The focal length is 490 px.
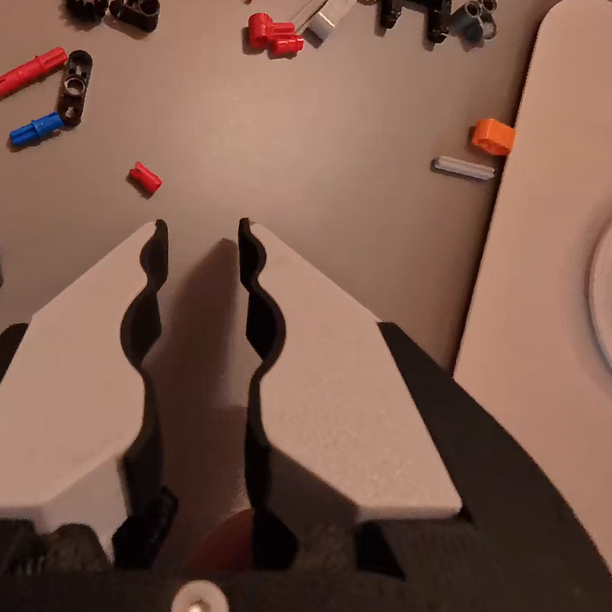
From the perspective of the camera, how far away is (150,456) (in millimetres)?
71

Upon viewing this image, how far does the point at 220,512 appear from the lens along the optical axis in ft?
0.499

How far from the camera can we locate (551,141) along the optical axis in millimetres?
210

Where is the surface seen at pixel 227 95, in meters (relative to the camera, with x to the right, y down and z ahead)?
(-0.028, -0.072, 0.159)

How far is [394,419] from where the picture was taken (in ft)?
0.265

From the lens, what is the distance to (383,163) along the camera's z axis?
0.601 feet

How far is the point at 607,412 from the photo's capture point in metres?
0.211

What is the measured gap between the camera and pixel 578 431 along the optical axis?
20.5 cm

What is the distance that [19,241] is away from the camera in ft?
0.425

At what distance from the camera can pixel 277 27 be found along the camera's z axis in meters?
0.160

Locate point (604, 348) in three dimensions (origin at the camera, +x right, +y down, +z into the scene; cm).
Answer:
(10.3, 1.3, 20.7)
